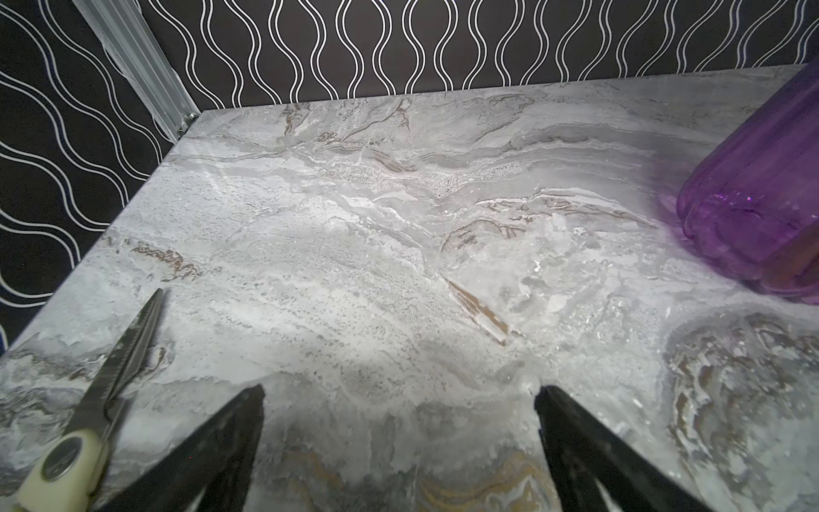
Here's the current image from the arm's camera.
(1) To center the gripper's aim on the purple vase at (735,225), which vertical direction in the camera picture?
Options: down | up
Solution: up
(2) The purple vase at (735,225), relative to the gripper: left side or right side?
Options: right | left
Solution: right
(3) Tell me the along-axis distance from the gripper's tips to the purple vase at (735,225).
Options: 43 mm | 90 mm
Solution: 90 mm
